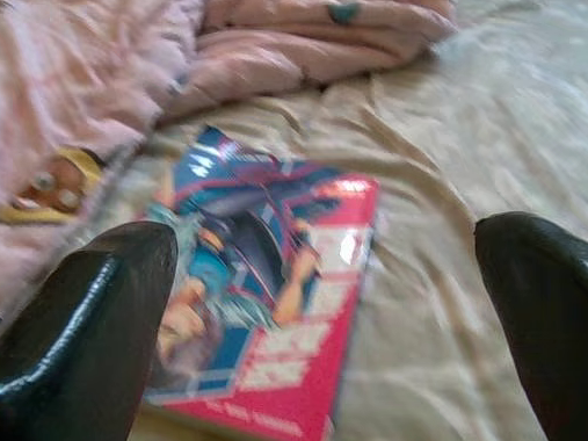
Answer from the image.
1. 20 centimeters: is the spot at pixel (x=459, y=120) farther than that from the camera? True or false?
True.
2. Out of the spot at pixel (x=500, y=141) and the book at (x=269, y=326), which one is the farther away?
The spot at pixel (x=500, y=141).
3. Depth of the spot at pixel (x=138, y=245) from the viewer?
8.4 centimeters.
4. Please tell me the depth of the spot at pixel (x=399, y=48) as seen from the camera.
49.6 centimeters.
